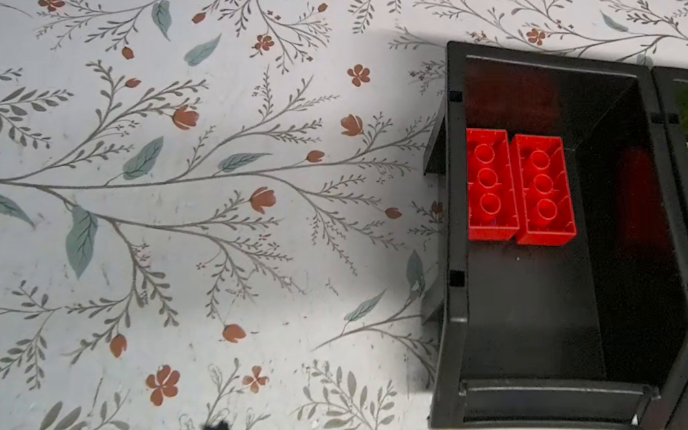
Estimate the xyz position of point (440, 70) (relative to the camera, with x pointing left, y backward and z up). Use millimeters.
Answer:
(-73, -327, 100)

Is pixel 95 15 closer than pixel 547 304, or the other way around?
pixel 547 304

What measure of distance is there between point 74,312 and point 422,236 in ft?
0.629

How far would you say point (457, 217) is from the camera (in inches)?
8.06

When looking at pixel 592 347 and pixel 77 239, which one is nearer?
pixel 592 347

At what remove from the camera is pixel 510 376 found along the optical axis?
0.831ft

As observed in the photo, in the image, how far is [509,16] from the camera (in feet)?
1.137

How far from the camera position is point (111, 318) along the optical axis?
0.269 m

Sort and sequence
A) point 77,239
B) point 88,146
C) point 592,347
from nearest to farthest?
point 592,347 < point 77,239 < point 88,146

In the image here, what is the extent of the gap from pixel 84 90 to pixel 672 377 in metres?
0.367

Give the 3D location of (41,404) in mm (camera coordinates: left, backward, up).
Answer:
(143, -256, -85)

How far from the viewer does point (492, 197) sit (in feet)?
0.864

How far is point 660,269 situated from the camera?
8.19 inches

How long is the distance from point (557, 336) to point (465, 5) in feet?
0.799

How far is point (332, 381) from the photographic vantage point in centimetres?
25.6

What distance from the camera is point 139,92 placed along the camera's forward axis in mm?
318

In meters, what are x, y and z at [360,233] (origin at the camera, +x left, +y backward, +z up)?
(-0.012, -0.285, -0.010)

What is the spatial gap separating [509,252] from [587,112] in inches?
3.73

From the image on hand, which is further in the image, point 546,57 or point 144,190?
point 144,190

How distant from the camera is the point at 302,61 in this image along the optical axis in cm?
32.8

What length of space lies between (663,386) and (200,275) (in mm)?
247

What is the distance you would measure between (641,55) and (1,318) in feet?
1.482

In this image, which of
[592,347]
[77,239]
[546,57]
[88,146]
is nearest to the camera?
[546,57]
